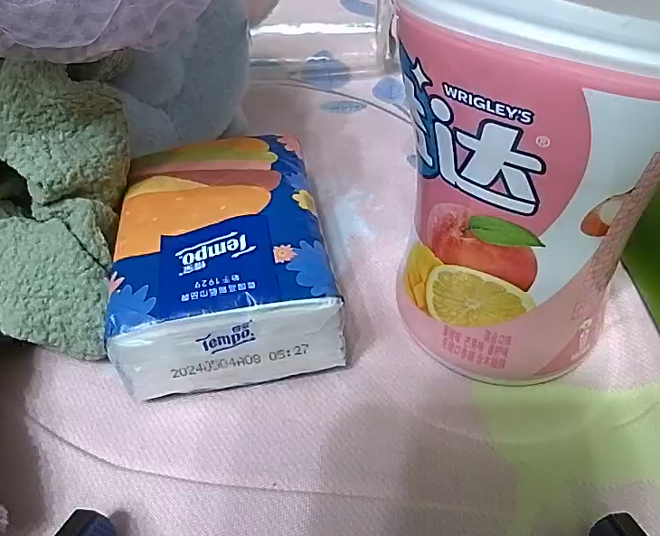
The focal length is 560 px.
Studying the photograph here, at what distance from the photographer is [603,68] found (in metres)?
0.069

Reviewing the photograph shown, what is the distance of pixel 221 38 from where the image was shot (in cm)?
16.9

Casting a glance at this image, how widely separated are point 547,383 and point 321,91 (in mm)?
164

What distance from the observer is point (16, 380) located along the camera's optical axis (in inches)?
5.03

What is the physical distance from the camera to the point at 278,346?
0.118 m

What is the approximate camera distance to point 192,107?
0.171 meters

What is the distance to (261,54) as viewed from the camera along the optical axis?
0.266 metres

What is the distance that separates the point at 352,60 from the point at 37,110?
0.175 m

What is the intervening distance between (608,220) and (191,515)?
10.0cm

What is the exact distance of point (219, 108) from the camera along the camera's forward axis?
0.594 feet

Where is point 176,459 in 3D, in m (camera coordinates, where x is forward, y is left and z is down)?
(0.112, 0.034, 0.040)

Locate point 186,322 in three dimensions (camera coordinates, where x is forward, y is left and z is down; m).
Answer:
(0.109, 0.029, 0.010)

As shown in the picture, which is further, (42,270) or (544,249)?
(42,270)

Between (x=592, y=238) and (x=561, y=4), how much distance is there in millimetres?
47

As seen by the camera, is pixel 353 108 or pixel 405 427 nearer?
pixel 405 427

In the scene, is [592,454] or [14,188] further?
[14,188]

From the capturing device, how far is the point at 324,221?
6.67 inches

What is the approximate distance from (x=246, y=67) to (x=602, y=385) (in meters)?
0.152

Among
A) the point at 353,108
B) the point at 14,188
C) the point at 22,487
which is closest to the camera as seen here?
the point at 22,487

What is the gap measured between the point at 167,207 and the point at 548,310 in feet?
0.296

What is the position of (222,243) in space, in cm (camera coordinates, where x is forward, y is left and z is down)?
(12.2, 2.3, -0.6)

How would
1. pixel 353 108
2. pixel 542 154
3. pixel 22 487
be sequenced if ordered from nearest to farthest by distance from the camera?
pixel 542 154
pixel 22 487
pixel 353 108

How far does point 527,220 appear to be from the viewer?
0.316 ft
